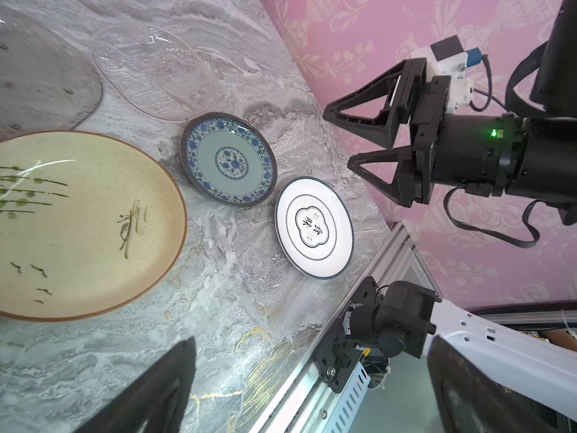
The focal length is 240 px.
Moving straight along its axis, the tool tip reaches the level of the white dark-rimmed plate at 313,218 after 35 cm.
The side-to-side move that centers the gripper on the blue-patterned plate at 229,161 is 13 cm to the left.
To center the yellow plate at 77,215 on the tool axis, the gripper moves 24 cm to the left and 3 cm down.
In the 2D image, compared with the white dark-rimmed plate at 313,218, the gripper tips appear lower.
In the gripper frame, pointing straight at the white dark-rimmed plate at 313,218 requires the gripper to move down.
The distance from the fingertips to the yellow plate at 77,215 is 30 cm.
